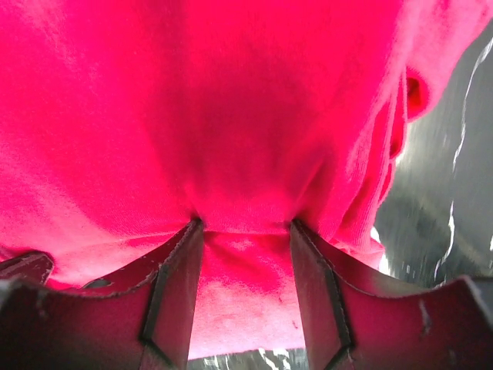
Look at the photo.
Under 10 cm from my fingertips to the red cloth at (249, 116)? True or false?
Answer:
true
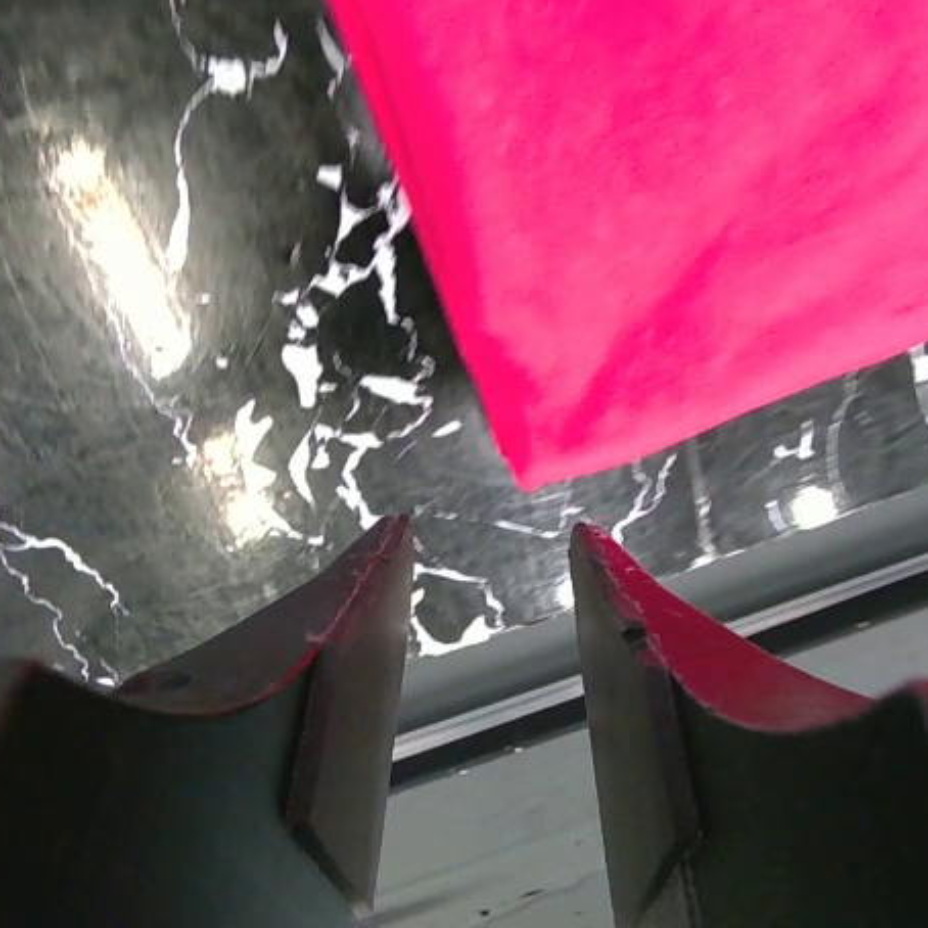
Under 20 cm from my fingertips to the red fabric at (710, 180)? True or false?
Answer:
true
